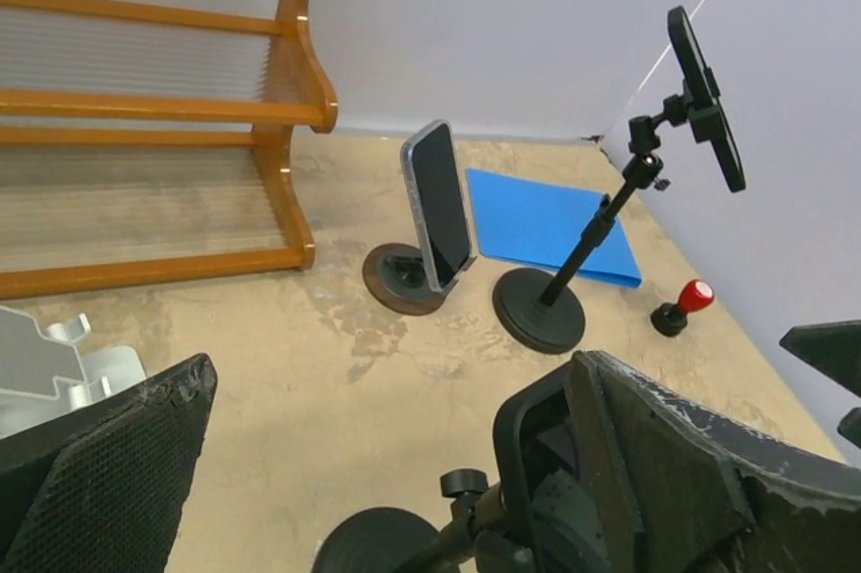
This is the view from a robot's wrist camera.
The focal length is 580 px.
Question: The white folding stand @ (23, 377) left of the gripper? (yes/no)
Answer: yes

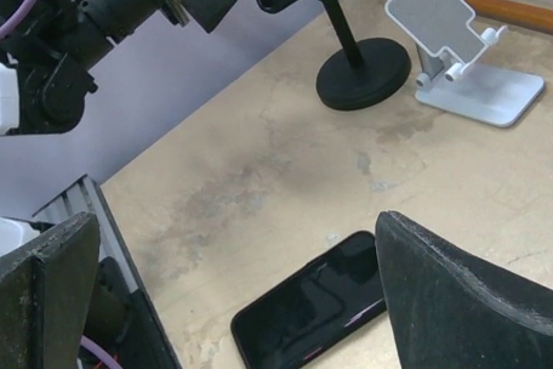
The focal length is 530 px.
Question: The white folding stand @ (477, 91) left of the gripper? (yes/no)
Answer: no

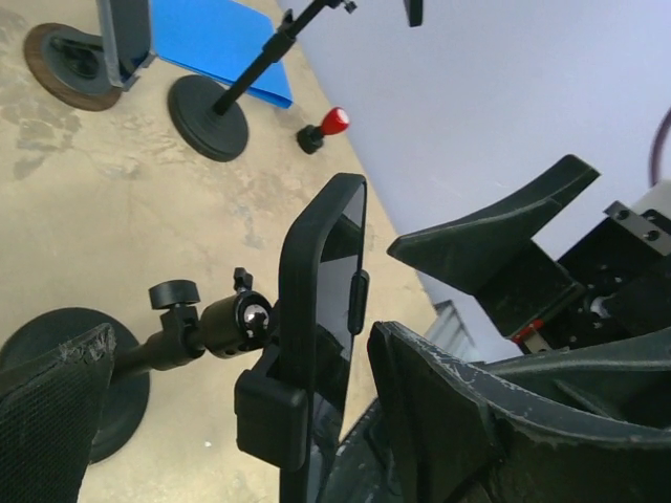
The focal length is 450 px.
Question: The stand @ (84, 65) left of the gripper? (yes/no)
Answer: yes

